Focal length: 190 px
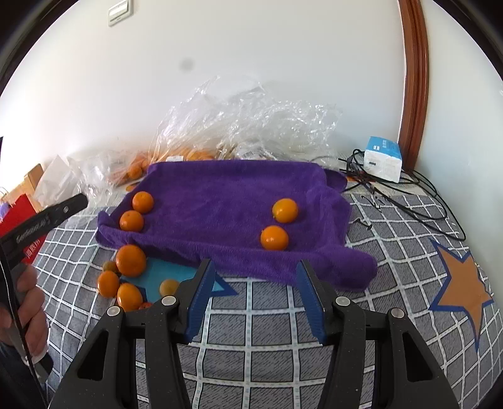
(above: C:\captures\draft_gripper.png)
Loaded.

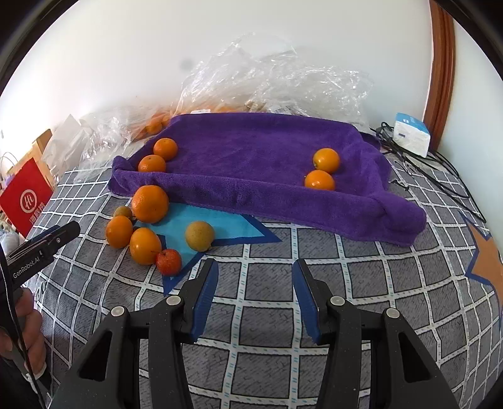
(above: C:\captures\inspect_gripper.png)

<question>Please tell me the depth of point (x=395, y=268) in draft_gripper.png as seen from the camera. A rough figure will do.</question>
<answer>Approx. 19 cm.</answer>
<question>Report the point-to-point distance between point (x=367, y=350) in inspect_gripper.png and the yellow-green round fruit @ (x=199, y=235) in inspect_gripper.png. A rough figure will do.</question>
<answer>Approx. 17 cm.</answer>
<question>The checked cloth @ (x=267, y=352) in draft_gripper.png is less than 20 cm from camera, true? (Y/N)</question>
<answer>Y.</answer>
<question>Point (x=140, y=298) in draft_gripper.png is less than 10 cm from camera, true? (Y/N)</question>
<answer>N.</answer>
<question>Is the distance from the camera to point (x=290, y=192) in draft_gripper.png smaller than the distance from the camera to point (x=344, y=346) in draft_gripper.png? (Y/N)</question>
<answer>N.</answer>
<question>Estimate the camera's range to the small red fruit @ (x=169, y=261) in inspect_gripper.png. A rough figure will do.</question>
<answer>Approx. 14 cm.</answer>
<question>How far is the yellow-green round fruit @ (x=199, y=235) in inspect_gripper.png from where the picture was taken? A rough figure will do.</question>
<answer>Approx. 16 cm.</answer>
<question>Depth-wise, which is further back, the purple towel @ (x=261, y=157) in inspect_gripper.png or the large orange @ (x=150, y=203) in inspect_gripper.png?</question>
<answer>The purple towel.</answer>
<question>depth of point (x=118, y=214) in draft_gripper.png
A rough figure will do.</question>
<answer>Approx. 27 cm.</answer>
